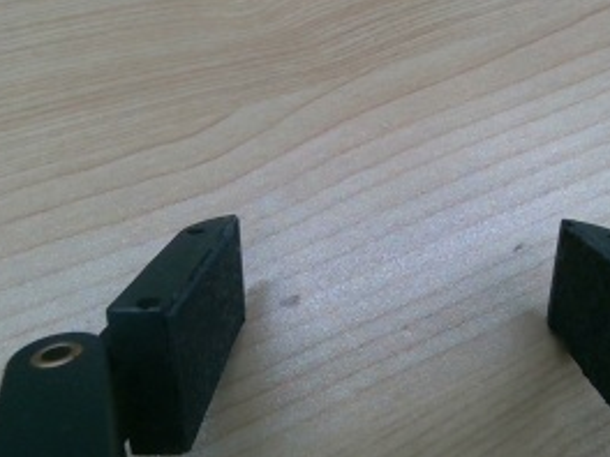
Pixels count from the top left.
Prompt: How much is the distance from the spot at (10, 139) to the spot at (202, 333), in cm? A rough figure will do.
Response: Roughly 11 centimetres.

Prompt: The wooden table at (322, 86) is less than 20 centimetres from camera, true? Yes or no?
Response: Yes.

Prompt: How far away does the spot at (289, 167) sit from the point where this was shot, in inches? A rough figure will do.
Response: The depth is 6 inches.

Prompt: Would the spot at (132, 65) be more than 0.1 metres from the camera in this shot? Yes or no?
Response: Yes.

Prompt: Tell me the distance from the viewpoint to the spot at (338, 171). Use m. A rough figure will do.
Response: The camera is 0.15 metres from the spot at (338, 171).

